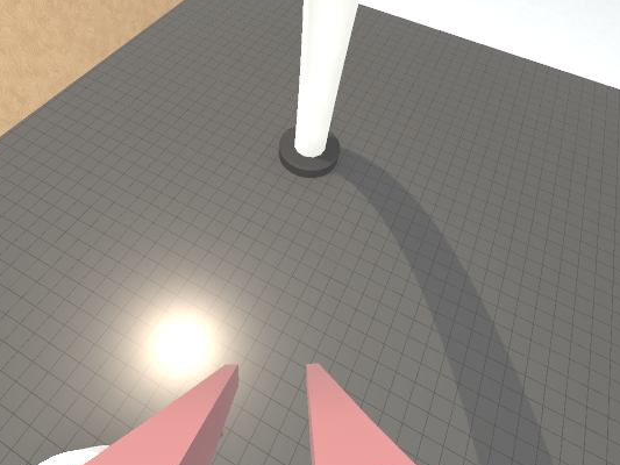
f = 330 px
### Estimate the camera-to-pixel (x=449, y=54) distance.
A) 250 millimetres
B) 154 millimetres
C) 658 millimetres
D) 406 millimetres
C)

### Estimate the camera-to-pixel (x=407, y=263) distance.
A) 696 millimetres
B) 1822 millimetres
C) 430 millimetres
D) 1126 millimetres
C)

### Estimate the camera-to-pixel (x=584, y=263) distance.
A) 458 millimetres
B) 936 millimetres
A)

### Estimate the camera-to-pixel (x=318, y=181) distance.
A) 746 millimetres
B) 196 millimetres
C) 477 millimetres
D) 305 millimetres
C)

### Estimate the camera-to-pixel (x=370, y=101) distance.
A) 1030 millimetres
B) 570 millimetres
B)

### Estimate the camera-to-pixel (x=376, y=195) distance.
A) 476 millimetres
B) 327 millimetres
A)

